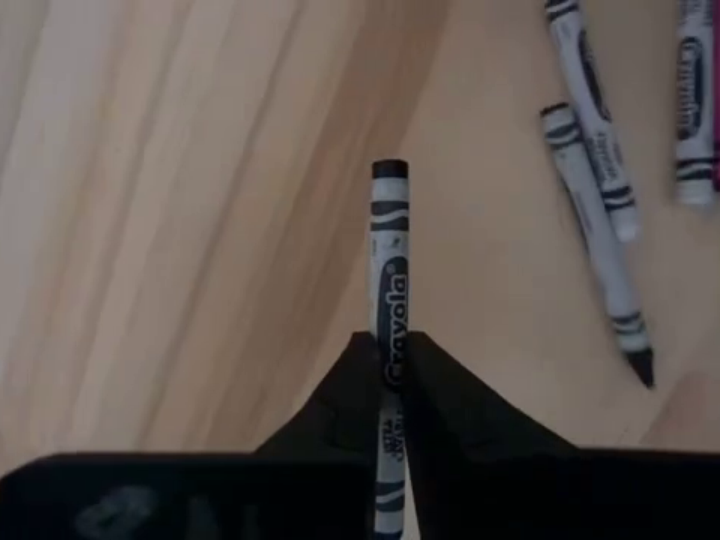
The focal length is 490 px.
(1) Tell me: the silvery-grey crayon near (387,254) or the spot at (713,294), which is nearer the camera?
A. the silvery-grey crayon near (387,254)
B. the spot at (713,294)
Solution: A
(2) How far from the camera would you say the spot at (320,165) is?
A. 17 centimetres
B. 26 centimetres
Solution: A
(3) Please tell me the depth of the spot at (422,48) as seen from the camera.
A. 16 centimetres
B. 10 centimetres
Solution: A
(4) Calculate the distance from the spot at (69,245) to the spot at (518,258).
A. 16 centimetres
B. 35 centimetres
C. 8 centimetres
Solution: A
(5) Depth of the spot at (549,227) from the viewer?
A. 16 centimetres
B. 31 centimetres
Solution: A
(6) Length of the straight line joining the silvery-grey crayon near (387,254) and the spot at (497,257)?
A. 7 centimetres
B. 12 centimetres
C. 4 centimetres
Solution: A
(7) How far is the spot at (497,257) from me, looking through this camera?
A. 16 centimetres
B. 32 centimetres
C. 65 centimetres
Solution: A
